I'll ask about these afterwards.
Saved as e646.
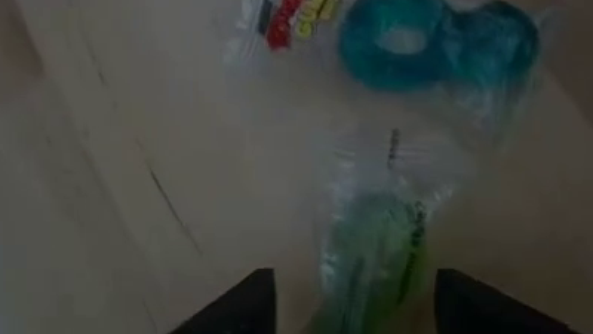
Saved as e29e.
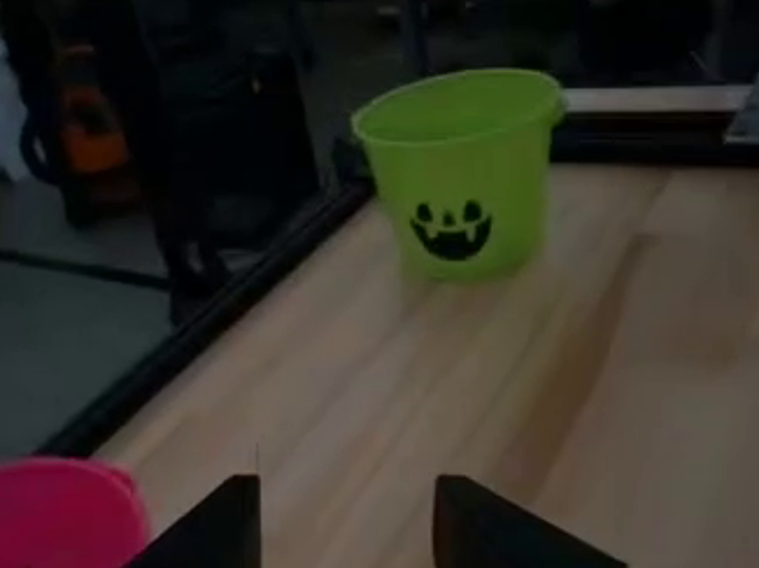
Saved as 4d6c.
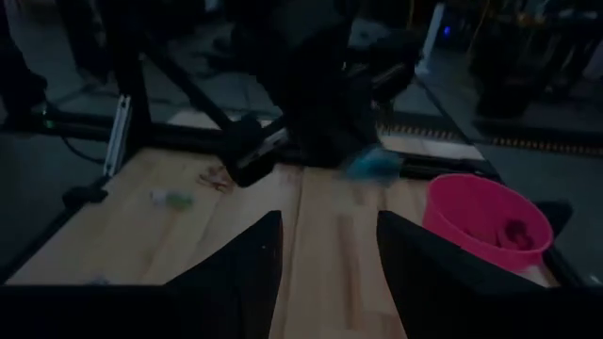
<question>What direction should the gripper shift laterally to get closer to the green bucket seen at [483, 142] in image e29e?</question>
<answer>right</answer>
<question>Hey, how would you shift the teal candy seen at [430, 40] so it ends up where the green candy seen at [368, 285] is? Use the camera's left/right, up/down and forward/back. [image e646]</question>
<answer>left: 1.4 cm; down: 5.7 cm; forward: 0.6 cm</answer>
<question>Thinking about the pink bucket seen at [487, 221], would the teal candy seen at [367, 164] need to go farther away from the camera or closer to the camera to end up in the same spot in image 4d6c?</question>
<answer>farther</answer>
